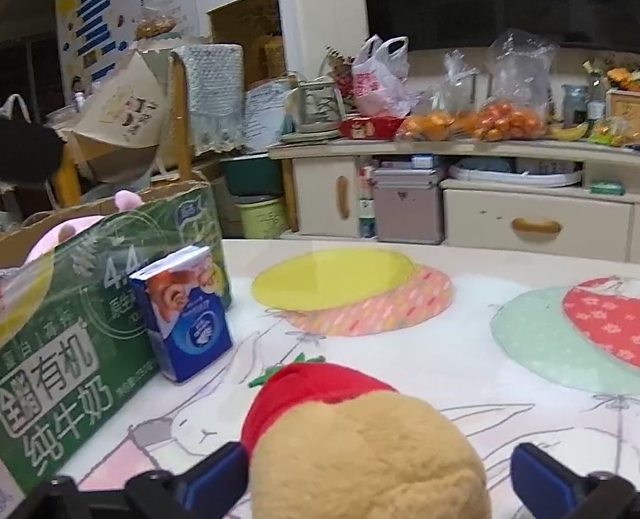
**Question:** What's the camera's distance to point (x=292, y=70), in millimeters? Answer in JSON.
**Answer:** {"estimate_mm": 1654}

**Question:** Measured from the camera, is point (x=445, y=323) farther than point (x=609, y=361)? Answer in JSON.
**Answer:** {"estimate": true}

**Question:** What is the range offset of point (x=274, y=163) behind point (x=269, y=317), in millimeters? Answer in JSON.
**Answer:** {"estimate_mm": 1235}

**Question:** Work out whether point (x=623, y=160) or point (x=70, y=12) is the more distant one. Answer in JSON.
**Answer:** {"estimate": "point (x=70, y=12)"}

